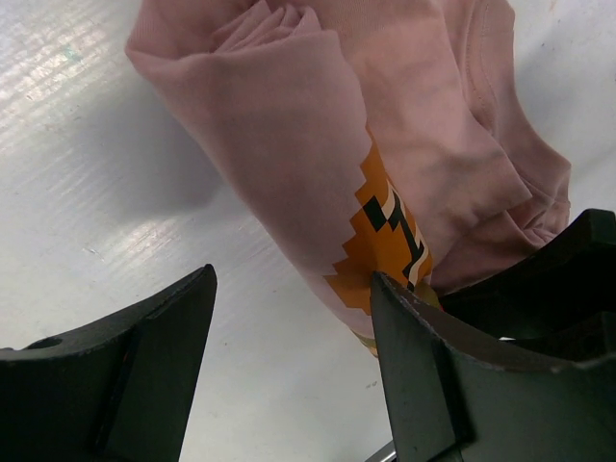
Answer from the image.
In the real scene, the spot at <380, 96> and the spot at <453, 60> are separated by 0.044 meters, point to point.
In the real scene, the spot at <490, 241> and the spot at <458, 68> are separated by 0.104 meters, point to point.
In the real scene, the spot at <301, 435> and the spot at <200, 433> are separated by 0.079 meters, point to point.
